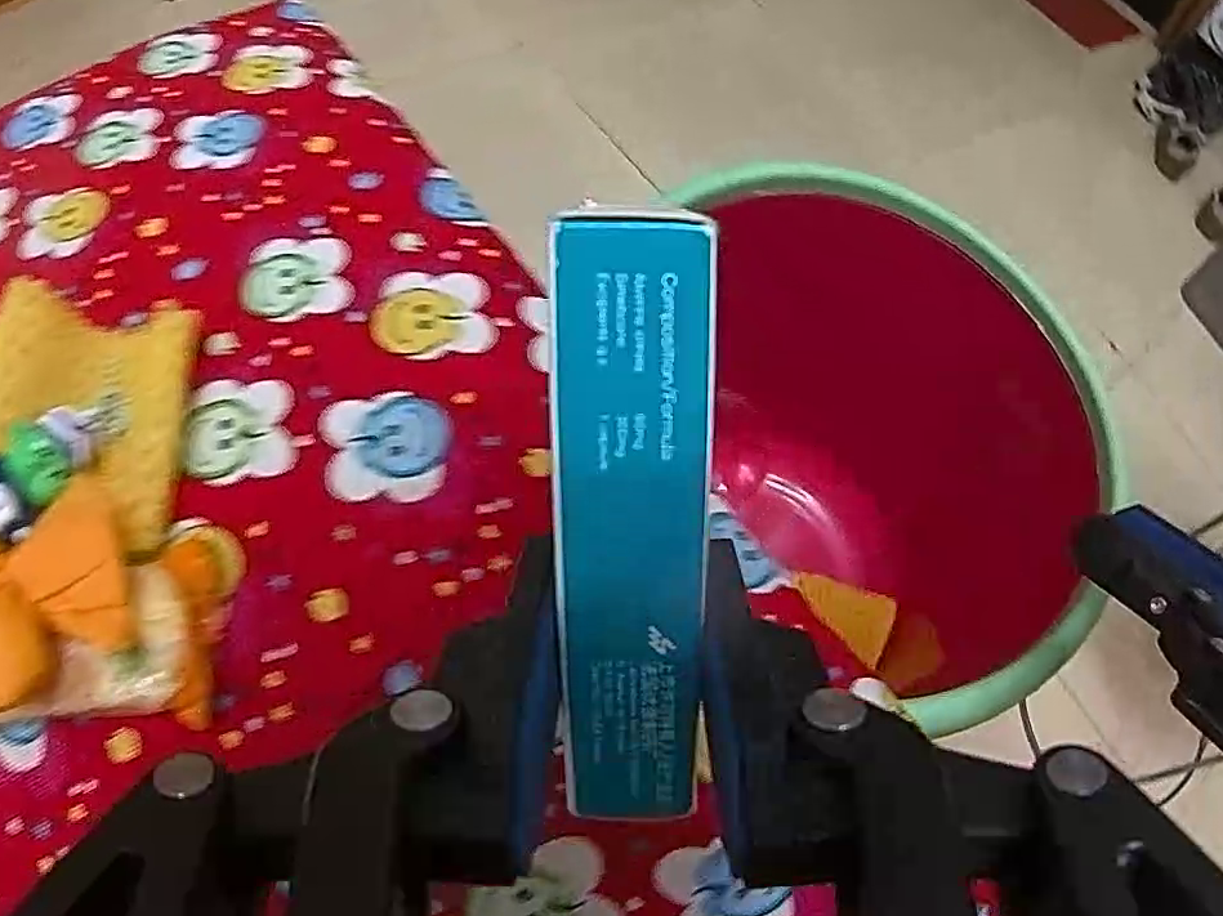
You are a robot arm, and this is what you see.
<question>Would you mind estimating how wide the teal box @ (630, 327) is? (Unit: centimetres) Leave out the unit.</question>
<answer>1.8</answer>
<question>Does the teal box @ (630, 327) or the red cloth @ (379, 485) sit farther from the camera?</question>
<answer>red cloth</answer>
